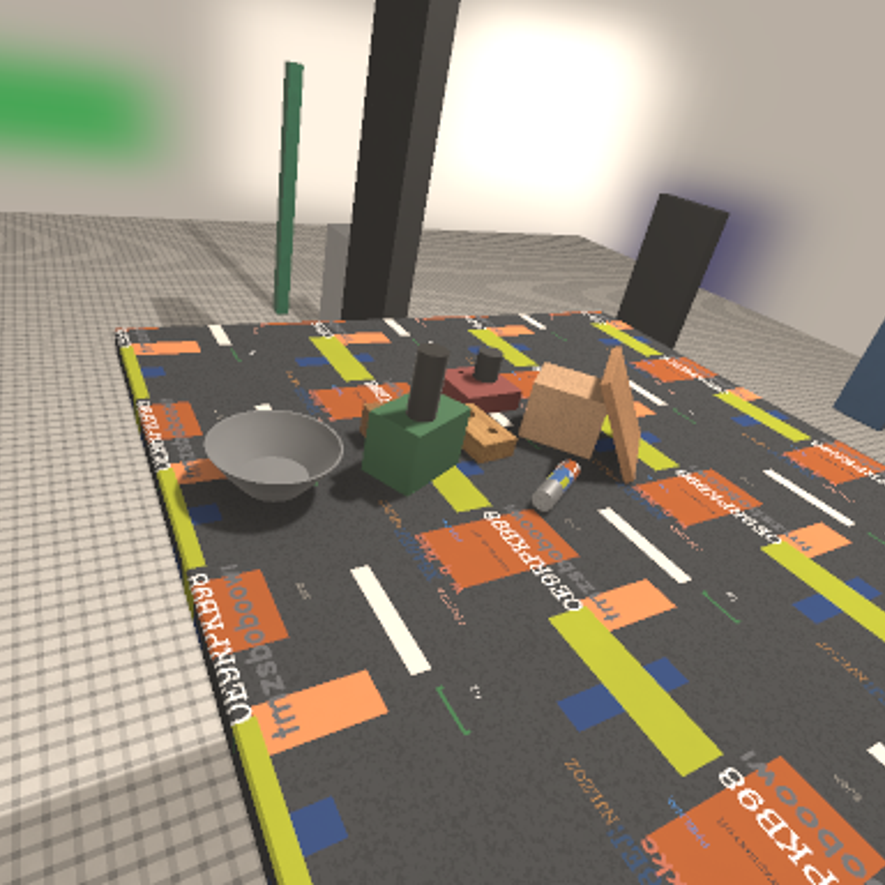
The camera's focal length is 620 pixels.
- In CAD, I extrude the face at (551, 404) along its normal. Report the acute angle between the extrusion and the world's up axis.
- 90°
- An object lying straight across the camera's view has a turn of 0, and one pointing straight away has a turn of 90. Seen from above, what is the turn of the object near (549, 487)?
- 60°
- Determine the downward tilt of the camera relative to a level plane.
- 30°
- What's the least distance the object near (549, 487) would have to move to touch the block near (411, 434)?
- 72 mm
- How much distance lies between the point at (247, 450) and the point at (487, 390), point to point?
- 256 mm
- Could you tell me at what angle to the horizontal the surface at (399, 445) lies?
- 90°
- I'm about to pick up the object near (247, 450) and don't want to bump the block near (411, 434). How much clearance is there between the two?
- 24 mm
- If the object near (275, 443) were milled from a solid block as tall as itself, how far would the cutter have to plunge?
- 30 mm
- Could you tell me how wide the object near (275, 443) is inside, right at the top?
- 96 mm
